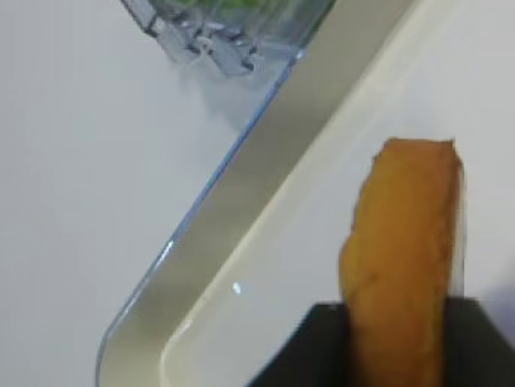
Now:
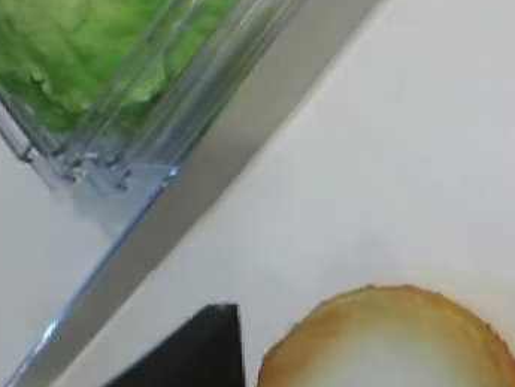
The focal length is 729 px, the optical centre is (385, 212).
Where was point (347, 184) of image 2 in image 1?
[486, 63]
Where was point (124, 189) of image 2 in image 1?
[250, 68]
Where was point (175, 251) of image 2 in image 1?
[301, 145]
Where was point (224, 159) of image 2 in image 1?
[353, 40]
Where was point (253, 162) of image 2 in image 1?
[383, 45]
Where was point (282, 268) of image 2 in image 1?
hidden
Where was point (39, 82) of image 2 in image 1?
out of view
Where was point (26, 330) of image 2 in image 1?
[159, 231]
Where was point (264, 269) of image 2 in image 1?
hidden
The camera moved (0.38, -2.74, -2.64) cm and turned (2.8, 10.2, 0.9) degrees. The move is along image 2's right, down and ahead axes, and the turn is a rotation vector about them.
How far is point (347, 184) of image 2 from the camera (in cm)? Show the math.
Match in image 1: (486, 63)
Lens distortion: small
Without the rotation = (486, 63) rotated by (-2.8, -10.2, -0.9) degrees = (353, 100)
Parallax in y = 100 − 184 = -84 px
Pixels from centre = 100 − 212 = -112 px
Depth = (focal length × move down − pixels from centre × move ahead) ÷ parallax = (729 × (-2.74) − (-112) × (-2.64)) ÷ (-84) = (-1997.46 − 295.68) ÷ (-84) = -2293.14 ÷ (-84) = 27.3 cm
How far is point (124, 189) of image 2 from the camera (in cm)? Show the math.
Match in image 1: (250, 68)
Lens distortion: small
Without the rotation = (250, 68) rotated by (-2.8, -10.2, -0.9) degrees = (109, 102)
Parallax in y = 102 − 189 = -87 px
Pixels from centre = 102 − 212 = -110 px
Depth = (focal length × move down − pixels from centre × move ahead) ÷ parallax = (729 × (-2.74) − (-110) × (-2.64)) ÷ (-87) = (-1997.46 − 290.4) ÷ (-87) = -2287.86 ÷ (-87) = 26.3 cm
